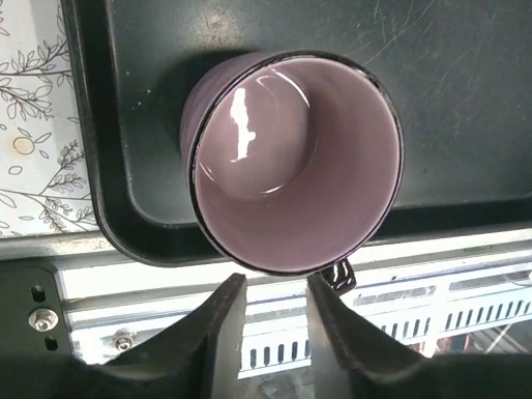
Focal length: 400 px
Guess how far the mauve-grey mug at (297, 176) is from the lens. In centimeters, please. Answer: 24.1
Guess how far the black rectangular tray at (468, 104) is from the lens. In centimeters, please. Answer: 26.6
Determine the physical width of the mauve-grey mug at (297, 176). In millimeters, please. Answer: 87
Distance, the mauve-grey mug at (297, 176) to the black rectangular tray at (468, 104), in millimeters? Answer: 128
